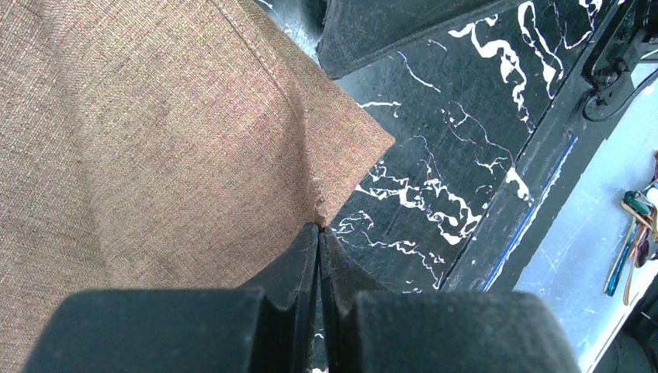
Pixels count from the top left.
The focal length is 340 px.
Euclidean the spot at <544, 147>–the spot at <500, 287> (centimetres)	16.5
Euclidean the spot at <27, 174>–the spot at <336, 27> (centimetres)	15.6
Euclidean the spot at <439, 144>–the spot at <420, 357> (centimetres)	26.5
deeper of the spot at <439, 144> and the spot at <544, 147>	spot at <544, 147>
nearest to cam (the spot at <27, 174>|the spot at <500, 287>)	spot at <27, 174>
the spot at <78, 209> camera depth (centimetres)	16.9
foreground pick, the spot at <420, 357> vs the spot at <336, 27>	spot at <420, 357>
